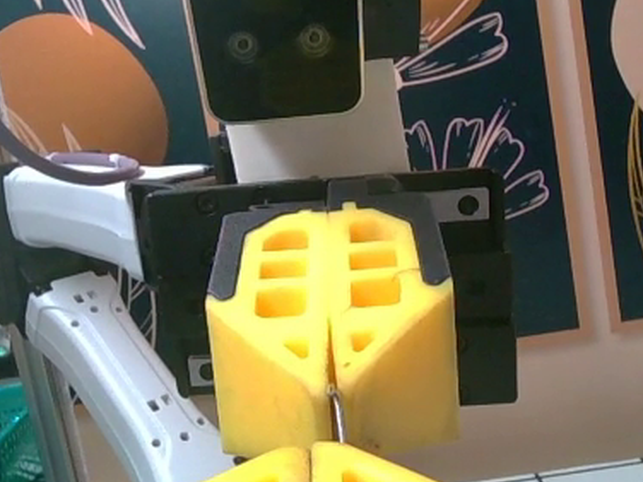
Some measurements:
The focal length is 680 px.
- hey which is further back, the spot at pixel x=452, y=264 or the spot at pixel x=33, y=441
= spot at pixel x=33, y=441
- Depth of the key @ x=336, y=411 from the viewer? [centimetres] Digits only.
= 11.4
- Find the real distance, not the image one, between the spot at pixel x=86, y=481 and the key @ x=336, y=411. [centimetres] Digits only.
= 72.0
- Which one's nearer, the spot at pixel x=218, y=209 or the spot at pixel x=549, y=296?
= spot at pixel x=218, y=209
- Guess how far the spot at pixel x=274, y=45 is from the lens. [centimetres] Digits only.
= 17.3
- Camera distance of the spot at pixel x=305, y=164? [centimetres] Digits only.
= 24.9
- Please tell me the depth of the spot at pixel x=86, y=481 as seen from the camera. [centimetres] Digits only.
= 74.0
